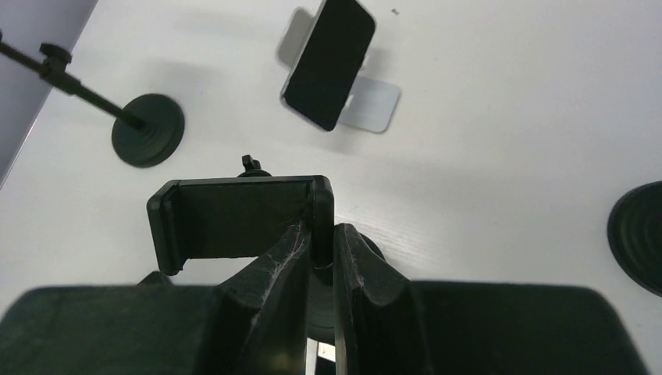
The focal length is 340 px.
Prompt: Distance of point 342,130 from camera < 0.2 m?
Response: no

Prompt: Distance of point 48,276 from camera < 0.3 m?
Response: no

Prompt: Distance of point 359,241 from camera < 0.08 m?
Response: no

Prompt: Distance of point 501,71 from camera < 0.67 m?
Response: yes

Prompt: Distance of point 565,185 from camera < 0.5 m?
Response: yes

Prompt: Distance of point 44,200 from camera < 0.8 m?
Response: yes

